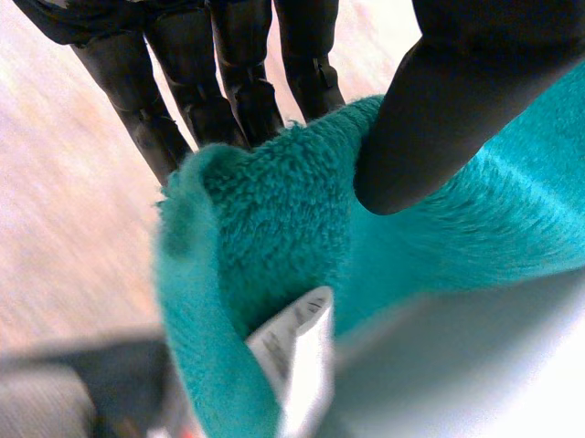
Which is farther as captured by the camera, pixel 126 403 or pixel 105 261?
pixel 105 261

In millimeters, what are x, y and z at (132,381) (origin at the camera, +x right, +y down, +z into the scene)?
(-150, 149, 330)

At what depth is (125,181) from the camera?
0.476 m

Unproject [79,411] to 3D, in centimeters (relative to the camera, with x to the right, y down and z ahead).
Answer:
(-13.9, 12.4, 23.2)

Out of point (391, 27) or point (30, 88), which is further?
point (391, 27)

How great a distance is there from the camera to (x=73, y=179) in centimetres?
45.4

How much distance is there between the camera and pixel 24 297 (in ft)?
1.502

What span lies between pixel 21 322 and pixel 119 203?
19.9 centimetres

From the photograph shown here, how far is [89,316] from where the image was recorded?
0.487 metres

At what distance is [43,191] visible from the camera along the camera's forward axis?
0.443 m

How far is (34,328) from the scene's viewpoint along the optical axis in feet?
1.543

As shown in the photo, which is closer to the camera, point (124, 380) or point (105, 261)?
point (124, 380)

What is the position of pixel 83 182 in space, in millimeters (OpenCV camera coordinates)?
(-270, -52, 459)

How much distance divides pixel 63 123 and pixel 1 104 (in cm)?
6.4

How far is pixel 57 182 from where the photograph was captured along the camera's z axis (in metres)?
0.447

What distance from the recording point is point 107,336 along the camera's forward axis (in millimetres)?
493

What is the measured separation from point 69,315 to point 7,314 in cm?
6.9

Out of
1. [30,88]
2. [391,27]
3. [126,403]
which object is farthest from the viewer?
[391,27]

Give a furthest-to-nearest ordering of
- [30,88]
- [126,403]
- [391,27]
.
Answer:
[391,27] → [30,88] → [126,403]

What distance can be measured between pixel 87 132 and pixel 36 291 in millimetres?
217

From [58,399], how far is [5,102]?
37.2cm

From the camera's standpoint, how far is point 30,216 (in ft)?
1.447

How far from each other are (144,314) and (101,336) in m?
0.062
